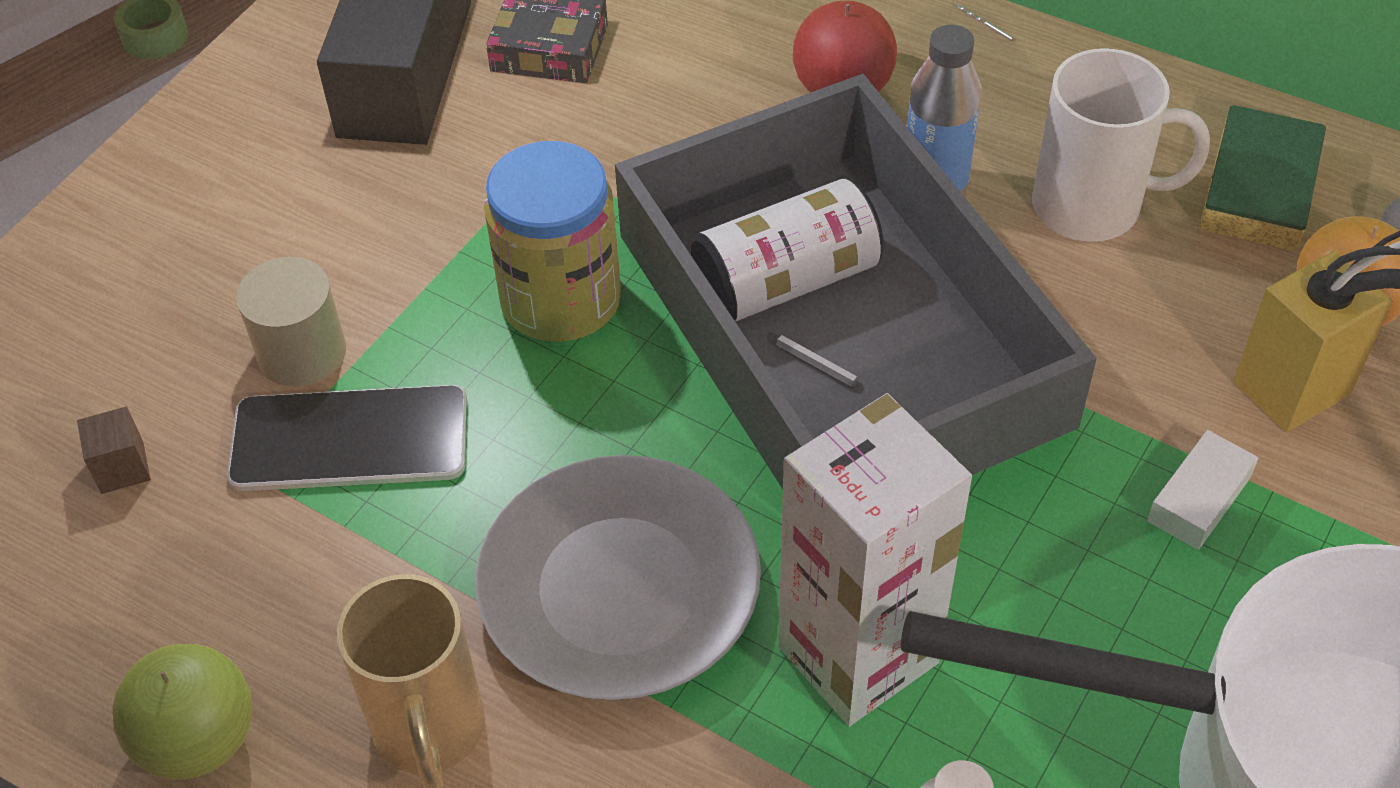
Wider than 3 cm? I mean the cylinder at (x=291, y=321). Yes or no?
Yes.
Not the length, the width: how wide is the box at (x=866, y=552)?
9.8 cm.
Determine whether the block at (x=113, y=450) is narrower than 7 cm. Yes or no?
Yes.
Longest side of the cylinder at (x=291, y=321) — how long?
8.8 cm.
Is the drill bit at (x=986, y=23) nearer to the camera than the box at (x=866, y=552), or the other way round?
The box.
